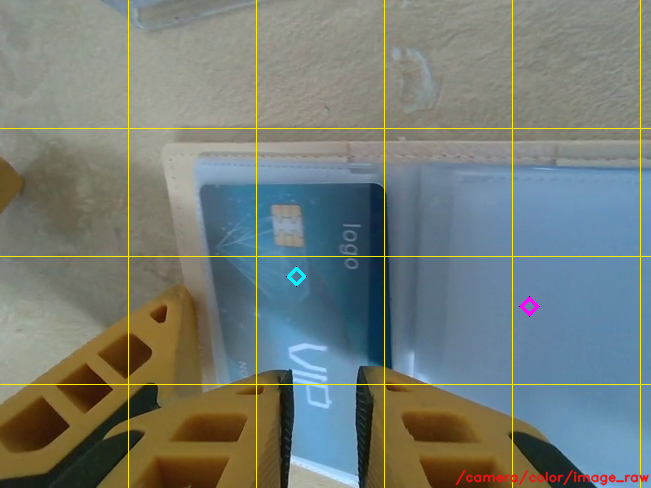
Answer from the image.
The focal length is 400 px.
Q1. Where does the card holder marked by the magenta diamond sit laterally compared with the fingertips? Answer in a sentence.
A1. To line the gripper up with the card holder marked by the magenta diamond, it needs to move 45 millimetres to the right.

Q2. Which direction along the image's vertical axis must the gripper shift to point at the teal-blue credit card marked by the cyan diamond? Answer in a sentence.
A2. For the jaws to point directly at the teal-blue credit card marked by the cyan diamond, the camera frame direction is up.

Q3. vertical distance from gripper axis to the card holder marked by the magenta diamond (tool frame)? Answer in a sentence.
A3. Relative to where the jaws point in the wrist view, the card holder marked by the magenta diamond is 20 millimetres up.

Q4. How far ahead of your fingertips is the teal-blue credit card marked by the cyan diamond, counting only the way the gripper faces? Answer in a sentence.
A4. Projected onto the approach axis, the distance from the fingertips to the teal-blue credit card marked by the cyan diamond comes to 23 millimetres.

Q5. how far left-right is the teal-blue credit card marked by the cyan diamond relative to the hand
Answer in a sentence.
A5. To line the gripper up with the teal-blue credit card marked by the cyan diamond, it needs to move 8 millimetres to the left.

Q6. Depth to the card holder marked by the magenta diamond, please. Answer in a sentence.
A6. The distance between the camera and the card holder marked by the magenta diamond comes out to 88 millimetres.

